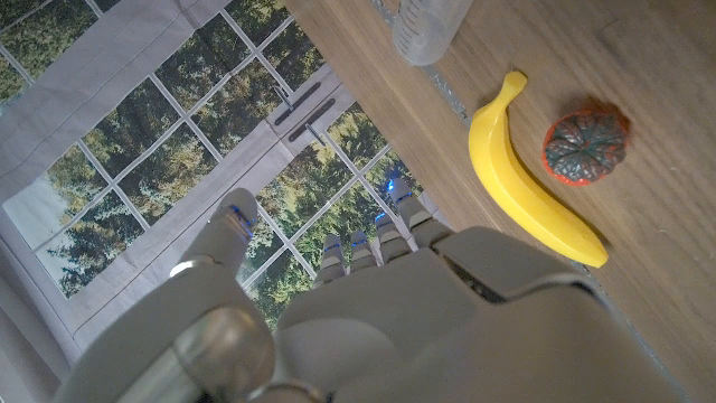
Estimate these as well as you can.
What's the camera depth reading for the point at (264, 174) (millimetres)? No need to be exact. 520 millimeters.
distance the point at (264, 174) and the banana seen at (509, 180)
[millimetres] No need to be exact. 438 millimeters.
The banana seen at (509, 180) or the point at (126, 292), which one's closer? The banana seen at (509, 180).
